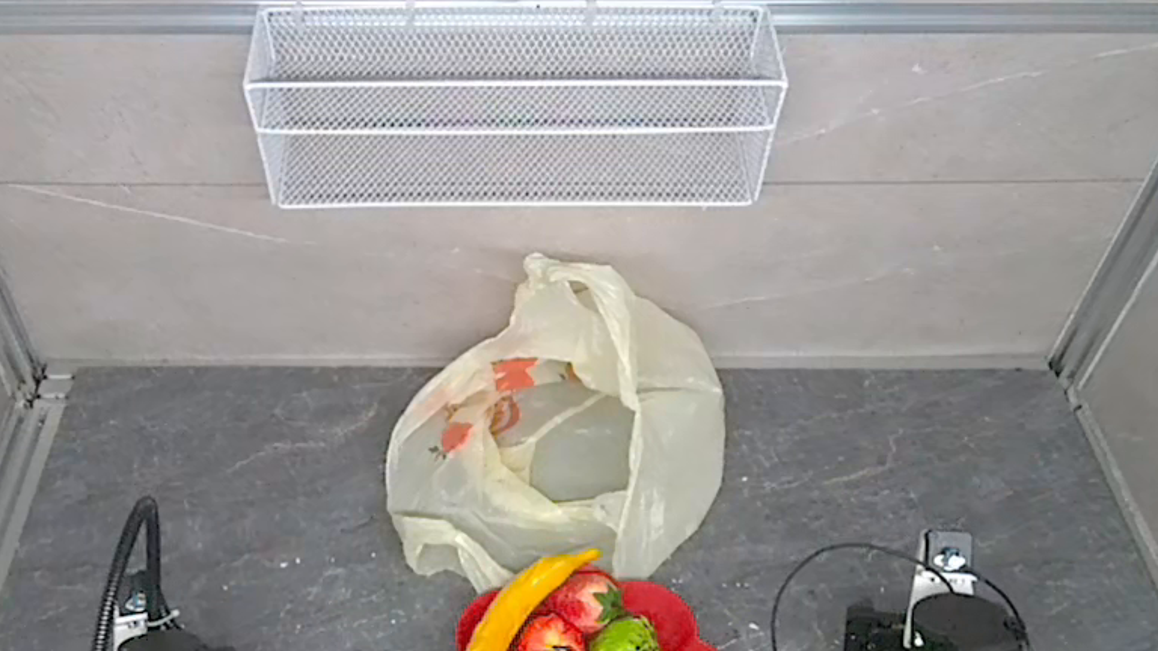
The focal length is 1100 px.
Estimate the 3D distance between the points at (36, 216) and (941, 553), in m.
0.899
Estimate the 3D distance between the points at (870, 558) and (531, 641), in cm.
36.3
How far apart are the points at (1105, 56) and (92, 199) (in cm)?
95.9
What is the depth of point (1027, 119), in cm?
103.0
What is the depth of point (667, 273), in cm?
117.5
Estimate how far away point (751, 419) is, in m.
1.188
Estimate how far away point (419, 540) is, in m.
1.006
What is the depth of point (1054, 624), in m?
1.030
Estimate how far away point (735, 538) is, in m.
1.085
